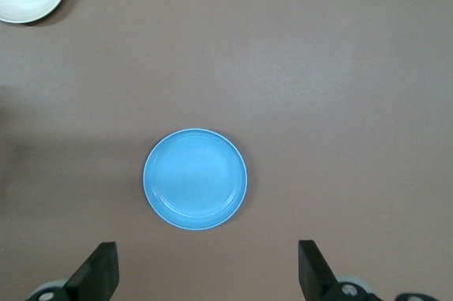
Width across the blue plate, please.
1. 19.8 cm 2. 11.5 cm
1.
